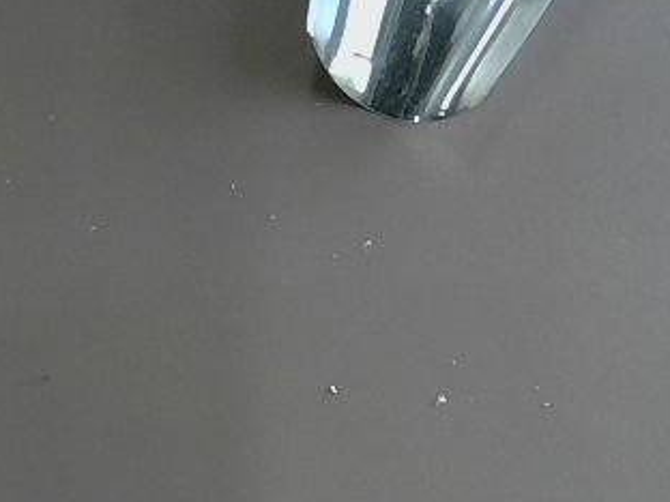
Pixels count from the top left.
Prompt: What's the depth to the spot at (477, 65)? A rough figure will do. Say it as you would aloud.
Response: Thirty-six centimetres.

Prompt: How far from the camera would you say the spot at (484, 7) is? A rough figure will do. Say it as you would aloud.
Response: Thirty-five centimetres.

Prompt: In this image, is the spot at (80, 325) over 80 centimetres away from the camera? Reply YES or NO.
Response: NO.

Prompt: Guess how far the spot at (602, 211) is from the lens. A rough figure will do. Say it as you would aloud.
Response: Thirty-seven centimetres.

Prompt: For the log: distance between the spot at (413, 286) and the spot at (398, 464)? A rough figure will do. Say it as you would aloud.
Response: Seven centimetres.

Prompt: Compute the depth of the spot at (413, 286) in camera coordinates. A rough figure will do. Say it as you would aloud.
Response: Thirty-seven centimetres.

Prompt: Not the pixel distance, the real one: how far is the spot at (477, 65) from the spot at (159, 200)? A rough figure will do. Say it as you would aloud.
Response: Thirteen centimetres.

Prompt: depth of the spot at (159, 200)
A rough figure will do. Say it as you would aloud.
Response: Thirty-seven centimetres.

